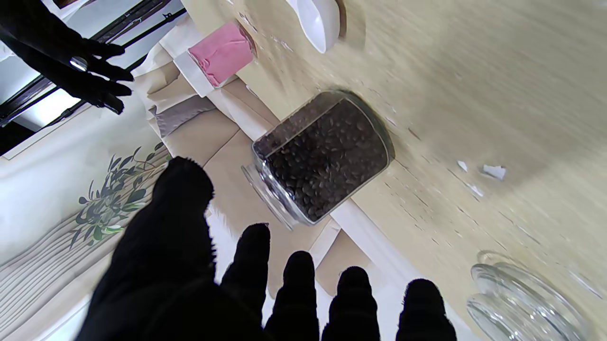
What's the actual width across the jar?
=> Probably around 145 mm.
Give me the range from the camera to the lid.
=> Depth: 201 mm.
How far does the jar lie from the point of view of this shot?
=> The jar sits about 254 mm away.
